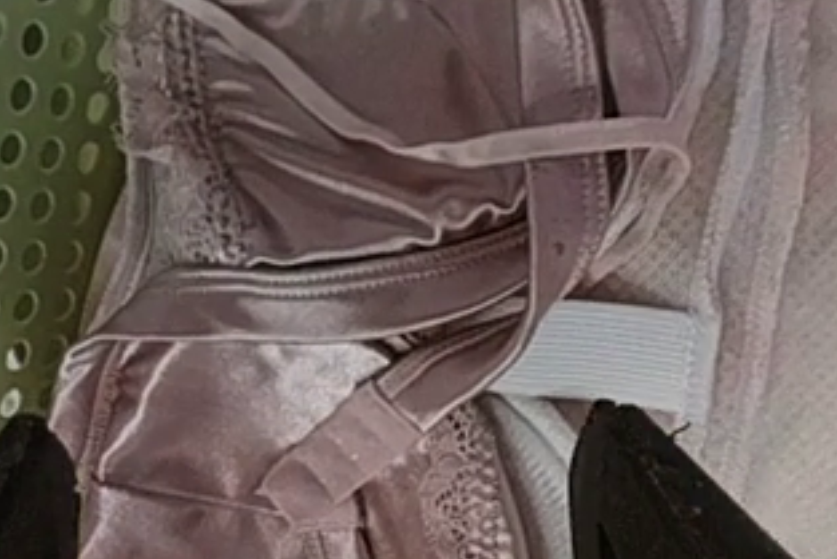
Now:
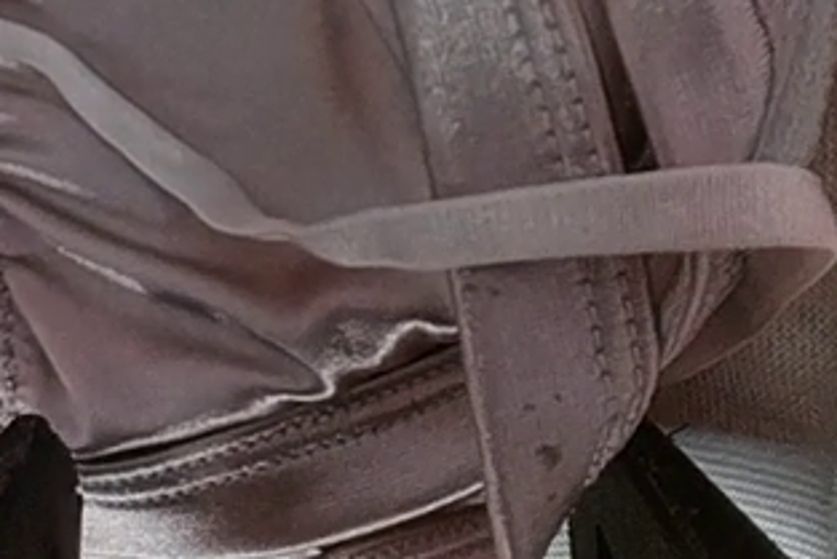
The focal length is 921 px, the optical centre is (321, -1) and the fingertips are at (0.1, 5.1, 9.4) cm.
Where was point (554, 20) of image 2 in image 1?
[588, 64]
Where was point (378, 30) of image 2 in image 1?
[479, 73]
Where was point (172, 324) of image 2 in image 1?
[346, 201]
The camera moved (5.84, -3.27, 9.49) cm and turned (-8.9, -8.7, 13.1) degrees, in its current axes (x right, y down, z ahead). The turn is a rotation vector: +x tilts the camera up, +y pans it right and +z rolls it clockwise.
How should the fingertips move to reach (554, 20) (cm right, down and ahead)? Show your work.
Match in image 1: (588, 64)
Lens distortion: small
Without the rotation = (588, 64) rotated by (8.9, 8.7, -13.1) degrees = (741, -162)
Parallax in x = 741 - 554 = 187 px
Pixels from centre = 741 - 321 = 420 px
Depth = (focal length * move right - pixels from centre * move ahead) / parallax = (921 * 5.84 - 420 * 9.49) / 187 = (5378.64 - 3985.8) / 187 = 1392.84 / 187 = 7.4 cm
Right of the camera = (x - centre x) * depth / focal length = (554 - 321) * 7.4 / 921 = 1.9 cm
Down from the camera = (y - centre y) * depth / focal length = (20 - (-1)) * 7.4 / 921 = 0.2 cm
From the fingertips = (right, down, depth) - fingertips = (1.9, 0.2, 7.4) - (0.1, 5.1, 9.4) = (1.8, -4.9, -2.0) cm
Is that point where the fingertips would close? no
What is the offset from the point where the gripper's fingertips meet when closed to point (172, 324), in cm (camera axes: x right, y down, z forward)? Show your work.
Match in image 1: (346, 201)
Lens distortion: significant, but it mostly cancels in the depth
Without the rotation = (346, 201) rotated by (8.9, 8.7, -13.1) degrees = (514, 31)
Parallax in x = 514 - 172 = 342 px
Pixels from centre = 514 - 321 = 193 px
Depth = (focal length * move right - pixels from centre * move ahead) / parallax = (921 * 5.84 - 193 * 9.49) / 342 = (5378.64 - 1831.57) / 342 = 3547.07 / 342 = 10.4 cm
Right of the camera ~ -1.8 cm
Down from the camera ~ 3.9 cm
From the fingertips = (right, down, depth) - fingertips = (-1.8, 3.9, 10.4) - (0.1, 5.1, 9.4) = (-1.9, -1.2, 1.0) cm
Is that point where the fingertips would close? maybe
